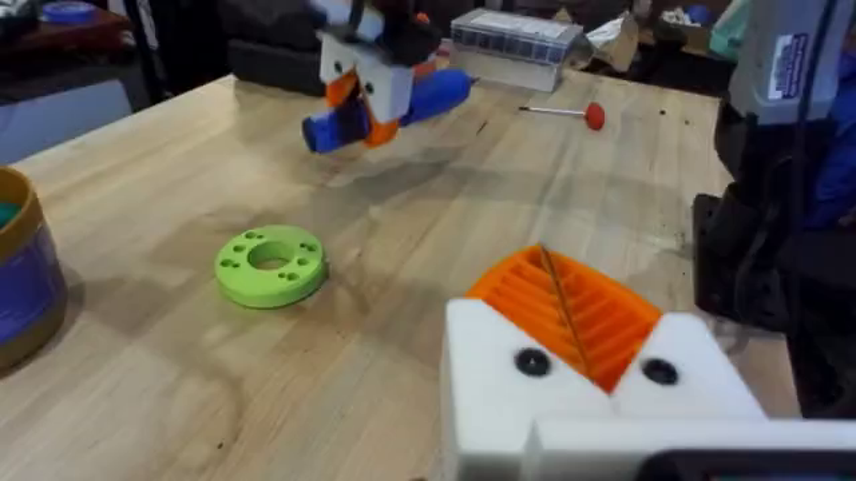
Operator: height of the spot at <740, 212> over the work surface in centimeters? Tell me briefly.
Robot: Measured up from the work surface, the spot at <740, 212> is at 6.7 cm.
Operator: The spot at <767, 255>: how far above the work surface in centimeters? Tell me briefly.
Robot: Relative to the work surface, the height of the spot at <767, 255> is 3.7 cm.
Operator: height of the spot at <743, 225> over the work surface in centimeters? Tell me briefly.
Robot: Relative to the work surface, the height of the spot at <743, 225> is 5.6 cm.
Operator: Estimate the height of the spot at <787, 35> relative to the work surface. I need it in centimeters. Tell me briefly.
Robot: Measured up from the work surface, the spot at <787, 35> is at 20.8 cm.
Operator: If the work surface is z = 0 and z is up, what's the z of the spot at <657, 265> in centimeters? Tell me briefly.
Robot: Measured up from the work surface, the spot at <657, 265> is at 0.0 cm.
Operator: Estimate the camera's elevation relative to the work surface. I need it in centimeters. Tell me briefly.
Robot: The lens's height over the work surface is 28.3 cm.
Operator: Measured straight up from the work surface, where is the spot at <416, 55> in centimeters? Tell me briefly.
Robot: Relative to the work surface, the height of the spot at <416, 55> is 16.0 cm.
